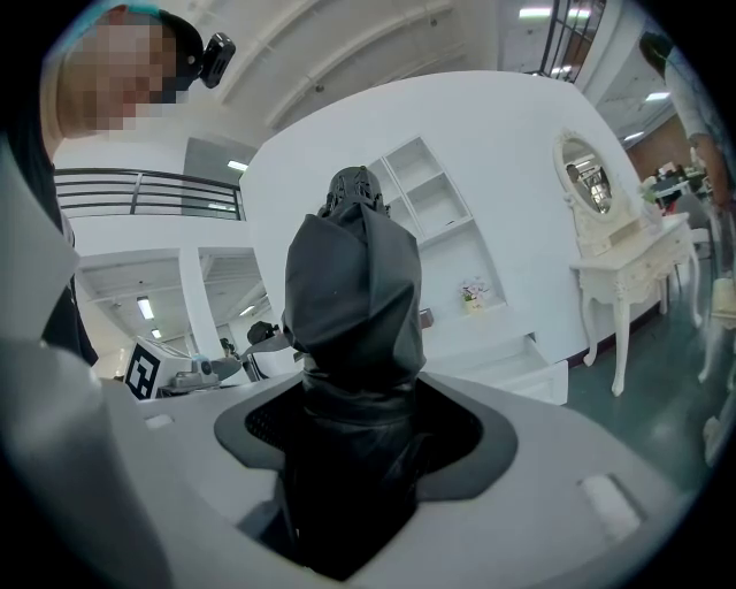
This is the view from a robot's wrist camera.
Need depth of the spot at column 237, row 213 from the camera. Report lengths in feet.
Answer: about 7.4 feet
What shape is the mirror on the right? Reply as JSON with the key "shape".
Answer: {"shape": "oval"}
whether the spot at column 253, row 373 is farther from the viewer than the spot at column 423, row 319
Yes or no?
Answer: yes
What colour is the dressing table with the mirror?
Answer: The dressing table is a creamy white.
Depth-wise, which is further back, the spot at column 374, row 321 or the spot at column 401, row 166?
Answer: the spot at column 401, row 166
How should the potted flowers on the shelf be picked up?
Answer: Grip the pot gently near its base and keep it upright so the flowers aren't crushed.
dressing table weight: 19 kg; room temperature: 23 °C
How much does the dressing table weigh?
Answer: The dressing table weighs 19 kg.
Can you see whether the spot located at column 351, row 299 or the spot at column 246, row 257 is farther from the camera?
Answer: the spot at column 246, row 257
